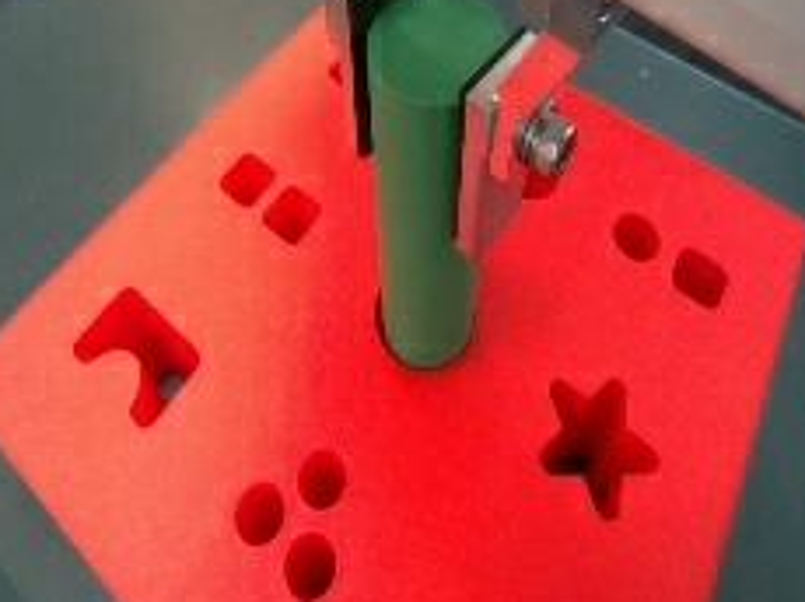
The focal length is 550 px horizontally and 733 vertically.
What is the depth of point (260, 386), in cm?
18.4
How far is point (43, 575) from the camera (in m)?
0.205
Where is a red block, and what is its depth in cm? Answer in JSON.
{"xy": [302, 523], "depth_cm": 16.4}
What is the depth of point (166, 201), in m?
0.220
